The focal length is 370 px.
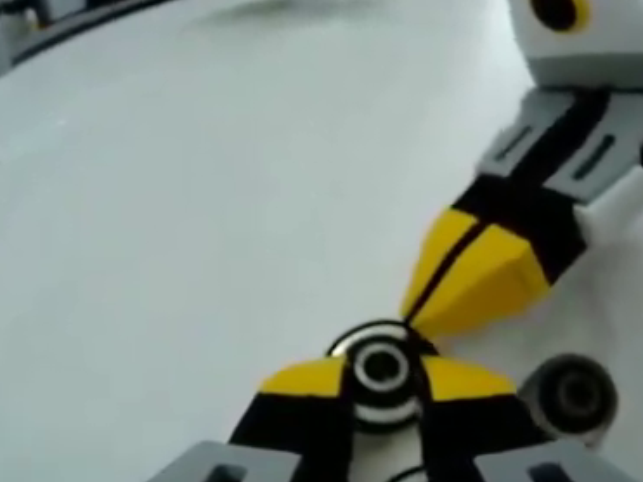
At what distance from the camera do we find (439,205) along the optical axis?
0.702ft

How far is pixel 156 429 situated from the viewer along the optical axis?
131 millimetres

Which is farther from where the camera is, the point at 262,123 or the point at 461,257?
the point at 262,123

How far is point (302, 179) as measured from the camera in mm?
238

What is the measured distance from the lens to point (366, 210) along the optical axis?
21.5cm

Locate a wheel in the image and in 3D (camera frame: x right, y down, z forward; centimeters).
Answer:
(382, 371), at (2.0, 4.6, 12.2)

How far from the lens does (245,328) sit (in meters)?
0.165

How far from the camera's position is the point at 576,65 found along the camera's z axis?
113 millimetres

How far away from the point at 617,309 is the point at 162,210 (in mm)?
276

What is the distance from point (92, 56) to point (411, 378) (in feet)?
2.371

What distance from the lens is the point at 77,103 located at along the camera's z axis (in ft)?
1.209

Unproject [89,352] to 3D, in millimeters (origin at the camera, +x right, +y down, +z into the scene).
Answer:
(-118, 60, 153)

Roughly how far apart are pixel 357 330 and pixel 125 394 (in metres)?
0.110

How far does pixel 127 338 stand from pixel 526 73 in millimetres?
478

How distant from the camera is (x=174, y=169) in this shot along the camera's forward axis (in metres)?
0.255

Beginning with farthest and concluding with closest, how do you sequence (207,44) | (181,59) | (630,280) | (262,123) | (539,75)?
(207,44), (181,59), (262,123), (630,280), (539,75)

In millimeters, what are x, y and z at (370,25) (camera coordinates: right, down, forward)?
(71, -349, 522)

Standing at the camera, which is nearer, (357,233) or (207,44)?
(357,233)

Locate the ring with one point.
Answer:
[380, 330]
